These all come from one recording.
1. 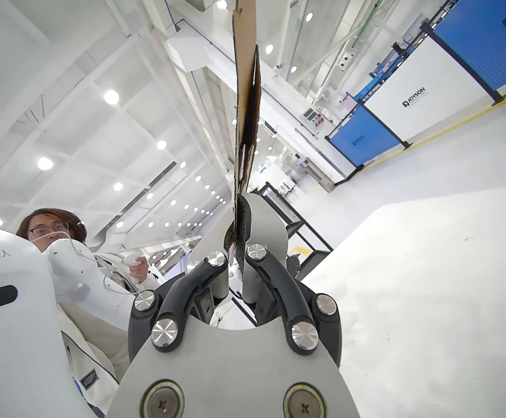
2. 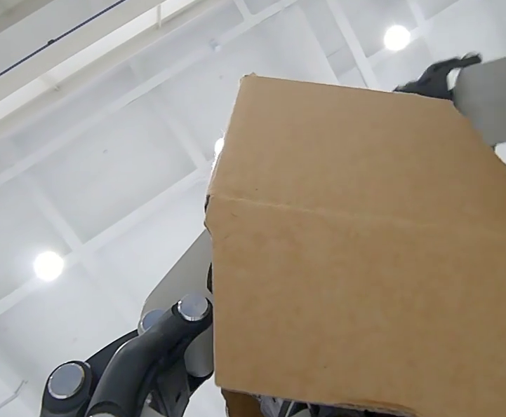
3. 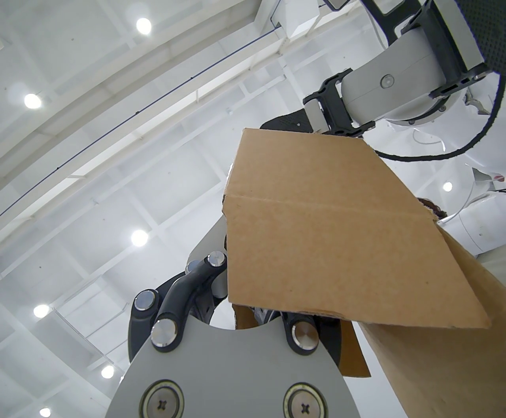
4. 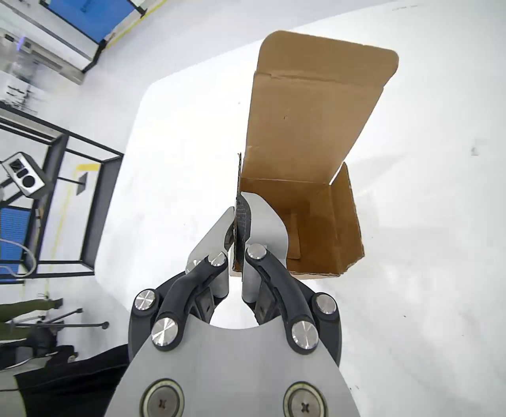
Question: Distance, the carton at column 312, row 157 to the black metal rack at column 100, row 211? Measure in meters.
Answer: about 1.54 m

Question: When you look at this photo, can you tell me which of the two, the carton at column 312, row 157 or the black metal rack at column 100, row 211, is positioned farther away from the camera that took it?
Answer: the black metal rack

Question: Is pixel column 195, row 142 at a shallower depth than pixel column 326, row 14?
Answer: yes

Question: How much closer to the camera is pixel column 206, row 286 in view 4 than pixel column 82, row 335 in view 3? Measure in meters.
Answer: 3.79 m

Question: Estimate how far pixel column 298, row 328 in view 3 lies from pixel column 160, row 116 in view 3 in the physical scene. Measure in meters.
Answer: about 3.85 m

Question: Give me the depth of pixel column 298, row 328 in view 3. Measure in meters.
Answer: about 0.06 m

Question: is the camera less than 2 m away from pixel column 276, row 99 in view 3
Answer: no

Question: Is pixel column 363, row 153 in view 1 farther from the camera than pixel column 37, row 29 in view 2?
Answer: yes

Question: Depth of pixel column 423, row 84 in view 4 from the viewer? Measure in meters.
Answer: about 0.20 m

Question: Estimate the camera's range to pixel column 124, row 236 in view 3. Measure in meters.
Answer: about 3.98 m

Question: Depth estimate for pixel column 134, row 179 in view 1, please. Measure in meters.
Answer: about 4.43 m

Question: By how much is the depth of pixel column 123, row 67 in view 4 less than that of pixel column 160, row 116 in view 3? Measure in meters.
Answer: 0.88 m

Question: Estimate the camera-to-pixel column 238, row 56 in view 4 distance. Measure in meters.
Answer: about 0.38 m

